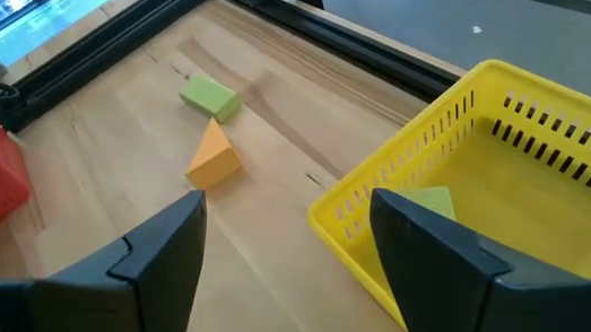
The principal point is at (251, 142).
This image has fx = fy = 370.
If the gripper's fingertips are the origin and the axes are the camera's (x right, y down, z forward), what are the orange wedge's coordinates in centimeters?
(-4.5, -0.8, 18.0)
